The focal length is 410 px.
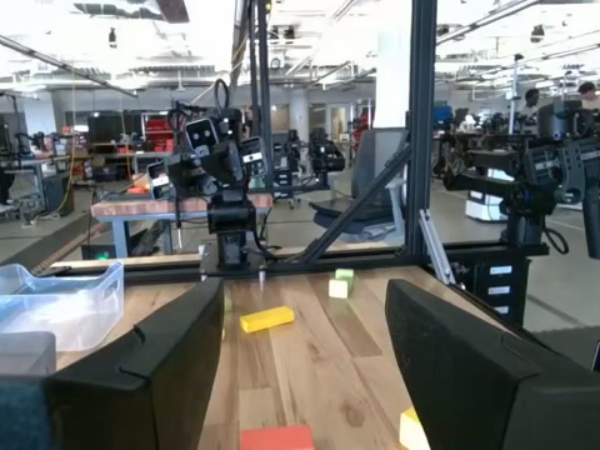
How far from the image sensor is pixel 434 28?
2.356 ft

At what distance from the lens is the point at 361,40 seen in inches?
178.70

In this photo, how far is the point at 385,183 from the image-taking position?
2.598ft

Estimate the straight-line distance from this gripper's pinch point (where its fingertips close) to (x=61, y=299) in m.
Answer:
0.492

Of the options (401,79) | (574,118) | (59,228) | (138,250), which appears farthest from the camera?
(59,228)

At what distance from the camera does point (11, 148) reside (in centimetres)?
470.7

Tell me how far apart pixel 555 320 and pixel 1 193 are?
19.064ft

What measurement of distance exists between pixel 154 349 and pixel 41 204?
225.17 inches

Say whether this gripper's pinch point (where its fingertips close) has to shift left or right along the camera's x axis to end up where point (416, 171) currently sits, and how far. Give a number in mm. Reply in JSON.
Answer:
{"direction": "right", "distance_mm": 216}

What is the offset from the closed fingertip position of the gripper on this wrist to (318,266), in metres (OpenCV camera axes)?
(0.030, 0.060, 0.670)

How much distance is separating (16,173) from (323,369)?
5613 millimetres

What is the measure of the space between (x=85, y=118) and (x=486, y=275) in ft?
16.804

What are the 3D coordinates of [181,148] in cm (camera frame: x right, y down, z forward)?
(-18.3, -11.8, 61.5)

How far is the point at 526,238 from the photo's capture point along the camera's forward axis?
2.808 feet

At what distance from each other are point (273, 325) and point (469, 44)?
16.507 feet

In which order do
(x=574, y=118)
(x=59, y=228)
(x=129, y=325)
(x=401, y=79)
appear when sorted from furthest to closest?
(x=59, y=228) → (x=401, y=79) → (x=574, y=118) → (x=129, y=325)

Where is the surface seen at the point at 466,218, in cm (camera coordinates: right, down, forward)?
(152.1, -6.1, 380.1)

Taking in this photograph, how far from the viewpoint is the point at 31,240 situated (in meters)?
4.162

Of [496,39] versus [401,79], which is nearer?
[401,79]

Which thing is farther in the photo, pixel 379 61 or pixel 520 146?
pixel 379 61

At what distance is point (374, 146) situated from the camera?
119.67 inches

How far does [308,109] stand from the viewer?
4.712 meters

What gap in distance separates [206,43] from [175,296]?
445.9cm

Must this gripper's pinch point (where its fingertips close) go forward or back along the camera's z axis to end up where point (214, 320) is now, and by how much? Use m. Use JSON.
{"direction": "back", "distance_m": 0.019}

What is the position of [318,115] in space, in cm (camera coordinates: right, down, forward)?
(20.3, -127.8, 477.4)

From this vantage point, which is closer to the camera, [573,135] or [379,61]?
[573,135]

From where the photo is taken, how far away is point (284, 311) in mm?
591
